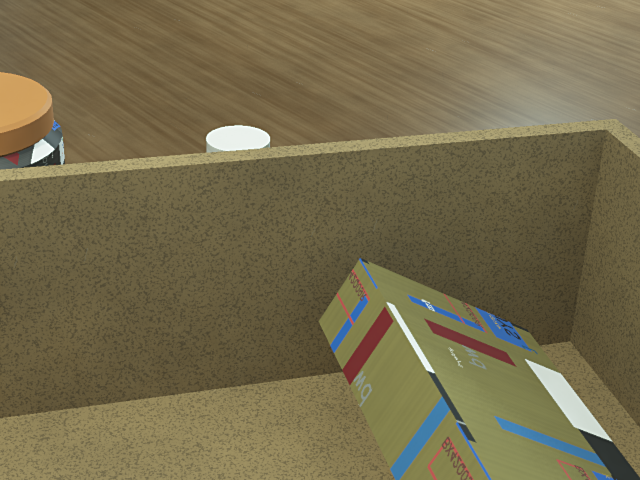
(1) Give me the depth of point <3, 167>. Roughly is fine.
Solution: 0.52 meters
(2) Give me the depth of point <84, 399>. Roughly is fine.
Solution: 0.51 meters
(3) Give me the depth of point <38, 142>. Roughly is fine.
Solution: 0.54 meters
